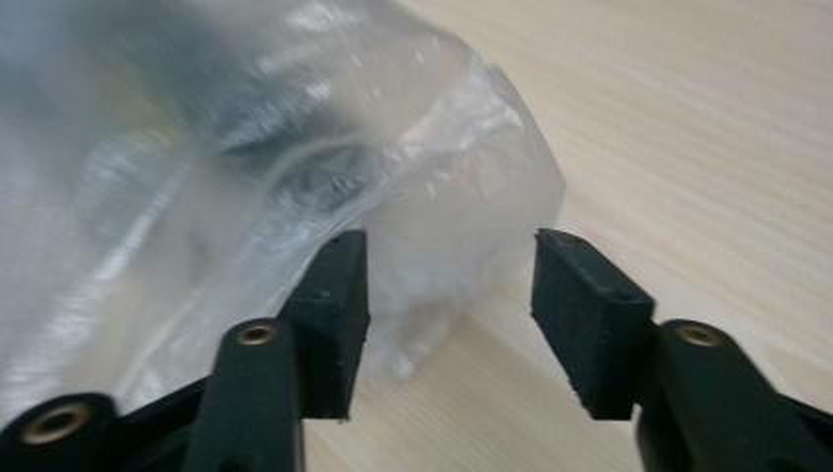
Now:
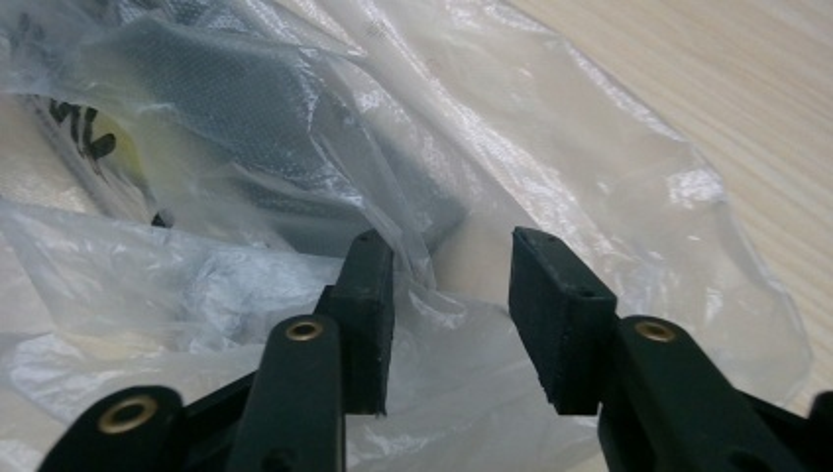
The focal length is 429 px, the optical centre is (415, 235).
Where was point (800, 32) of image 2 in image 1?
out of view
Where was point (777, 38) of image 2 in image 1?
out of view
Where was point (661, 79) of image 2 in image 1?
[562, 24]
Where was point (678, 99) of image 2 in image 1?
[577, 37]
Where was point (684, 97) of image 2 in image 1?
[582, 34]
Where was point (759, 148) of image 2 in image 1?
[648, 63]
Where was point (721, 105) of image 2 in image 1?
[615, 35]
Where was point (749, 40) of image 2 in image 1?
out of view
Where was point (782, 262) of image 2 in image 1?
[665, 147]
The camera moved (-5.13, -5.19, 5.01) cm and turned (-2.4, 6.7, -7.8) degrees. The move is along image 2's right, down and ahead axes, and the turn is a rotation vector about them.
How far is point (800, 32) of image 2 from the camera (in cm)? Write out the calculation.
In image 1: out of view, so can't triangulate
Depth by eye ≈ 25.0 cm
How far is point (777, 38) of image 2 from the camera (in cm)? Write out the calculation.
In image 1: out of view, so can't triangulate
Depth by eye ≈ 24.6 cm
